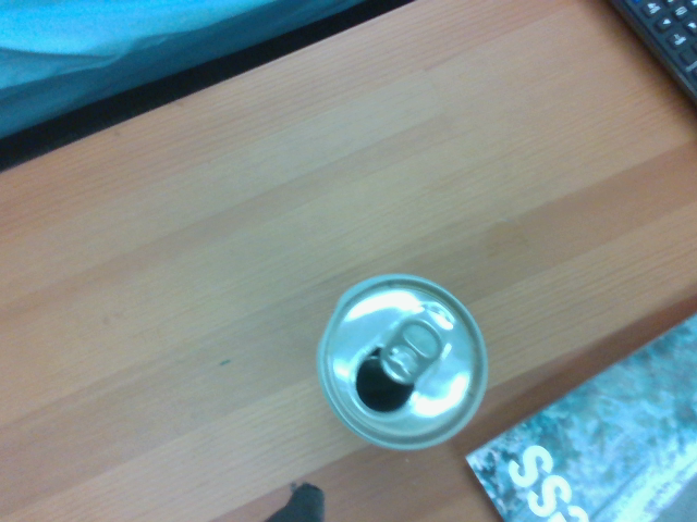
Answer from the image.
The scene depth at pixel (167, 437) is 33.2cm.
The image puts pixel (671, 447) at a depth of 33.0cm.
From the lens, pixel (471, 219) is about 35.7cm away.
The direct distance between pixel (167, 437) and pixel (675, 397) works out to 25.5cm.
